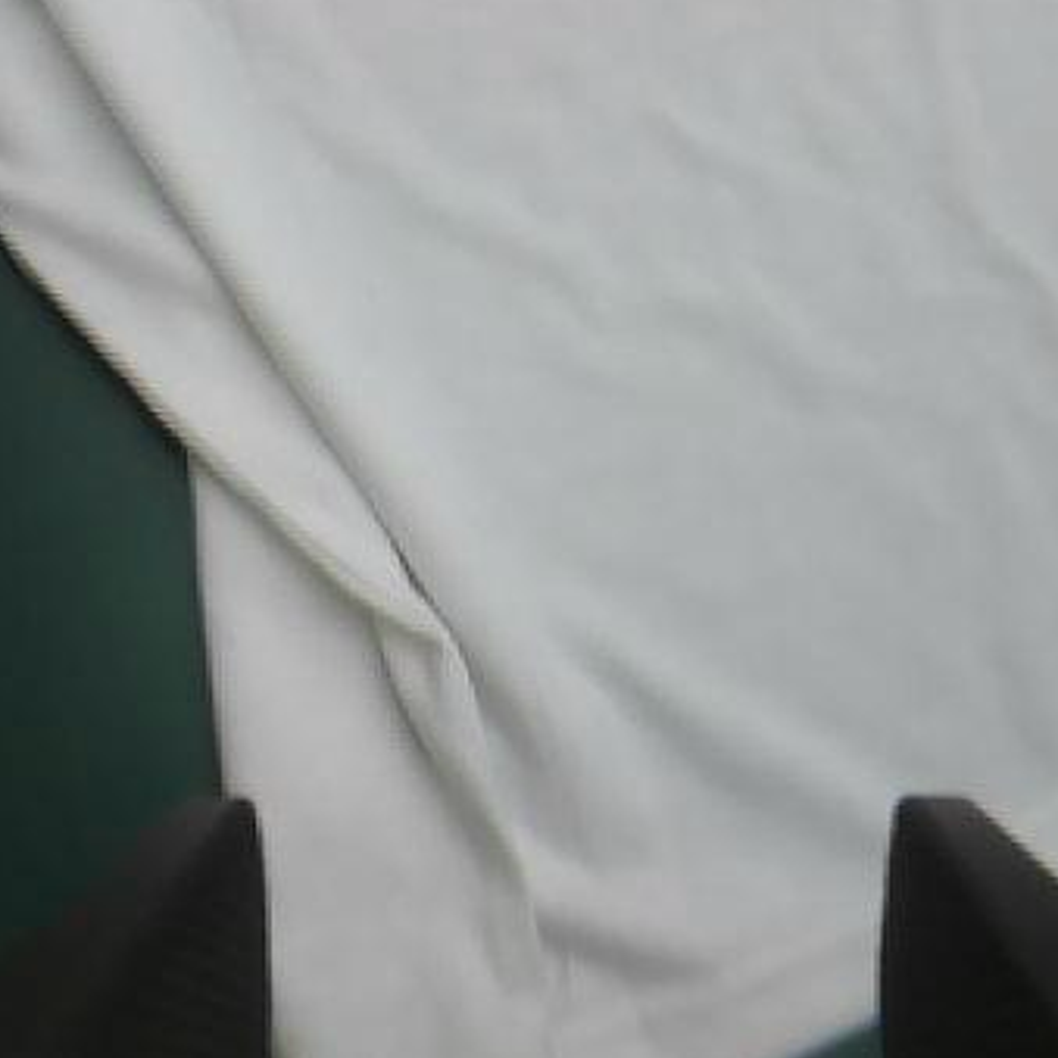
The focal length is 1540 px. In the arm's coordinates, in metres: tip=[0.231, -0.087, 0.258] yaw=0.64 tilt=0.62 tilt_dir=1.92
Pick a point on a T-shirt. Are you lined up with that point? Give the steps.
T-shirt: pixel (791, 329)
Going straight down, the gripper lands at: (396, 883)
Gap right in the image ~ 0.086 m
Gap up in the image ~ 0.116 m
Image right, in the arm's axes = (cos(yaw), sin(yaw)) = (cos(0.64), sin(0.64)) = (0.802, 0.597)
Image up, in the arm's axes = (-sin(yaw), cos(yaw)) = (-0.597, 0.802)
Move = gap right * image right + gap up * image up = 0.086 * (0.802, 0.597) + 0.116 * (-0.597, 0.802) = (0.000, 0.144) m
Target = tip + move = (0.231, -0.087) + (0.000, 0.144) = (0.231, 0.057) m
Length of the move = sqrt(0.000**2 + 0.144**2) = 0.144 m
Lined up (within 0.02 m)? 0.144 >= 0.02, so no
